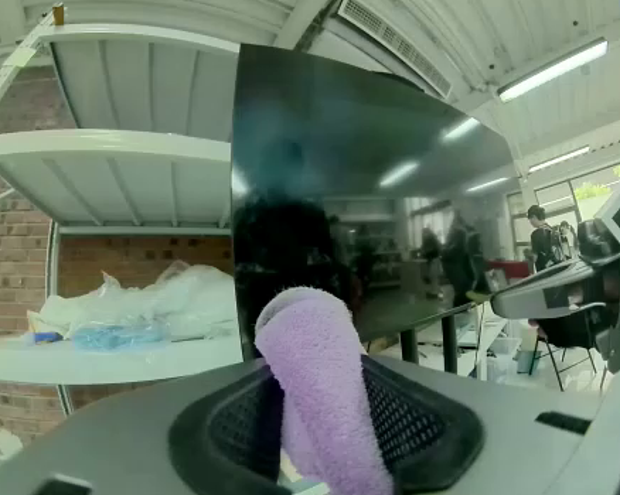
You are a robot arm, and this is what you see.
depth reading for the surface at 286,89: 413 mm
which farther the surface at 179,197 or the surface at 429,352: the surface at 429,352
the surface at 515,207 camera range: 729 mm
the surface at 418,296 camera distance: 459 mm
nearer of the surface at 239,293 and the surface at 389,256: the surface at 239,293
